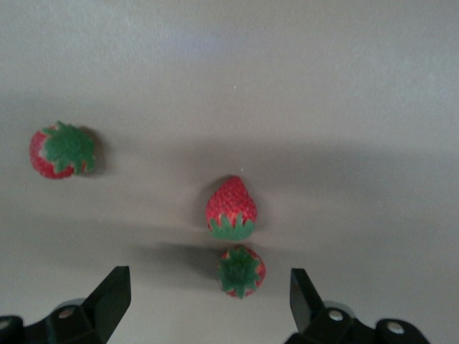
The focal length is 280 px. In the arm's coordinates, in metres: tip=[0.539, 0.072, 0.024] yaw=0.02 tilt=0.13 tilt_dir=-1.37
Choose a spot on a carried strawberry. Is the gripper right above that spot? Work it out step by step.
Carried strawberry: at (241, 269)
Where the gripper would land: (214, 250)
Gap right in the picture ≈ 0.017 m
Gap up in the picture ≈ -0.003 m
Picture right, in the arm's axes = (cos(yaw), sin(yaw)) = (cos(0.02), sin(0.02)) = (1.000, 0.020)
Picture up, in the arm's axes = (-sin(yaw), cos(yaw)) = (-0.020, 1.000)
Move = gap right × picture right + gap up × picture up = 0.017 × (1.000, 0.020) + (-0.003) × (-0.020, 1.000) = (0.017, -0.003) m
Target = tip + move = (0.539, 0.072) + (0.017, -0.003) = (0.556, 0.069) m
Distance to move = √(0.017² + (-0.003)²) = 0.017 m
Lined up (within 0.02 m)? 0.017 < 0.02, so yes
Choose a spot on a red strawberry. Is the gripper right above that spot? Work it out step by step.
Red strawberry: at (230, 209)
Where the gripper would land: (214, 250)
Gap right in the picture ≈ 0.011 m
Gap up in the picture ≈ 0.037 m
Picture right, in the arm's axes = (cos(yaw), sin(yaw)) = (cos(0.02), sin(0.02)) = (1.000, 0.020)
Picture up, in the arm's axes = (-sin(yaw), cos(yaw)) = (-0.020, 1.000)
Move = gap right × picture right + gap up × picture up = 0.011 × (1.000, 0.020) + 0.037 × (-0.020, 1.000) = (0.010, 0.037) m
Target = tip + move = (0.539, 0.072) + (0.010, 0.037) = (0.549, 0.109) m
Distance to move = √(0.010² + 0.037²) = 0.038 m
Lined up (within 0.02 m)? 0.038 ≥ 0.02, so no
